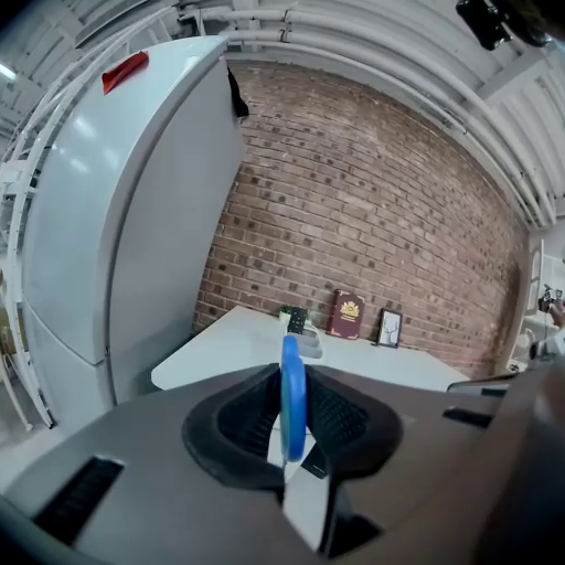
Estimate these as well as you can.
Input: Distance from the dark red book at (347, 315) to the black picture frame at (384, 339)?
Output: 29.1 centimeters
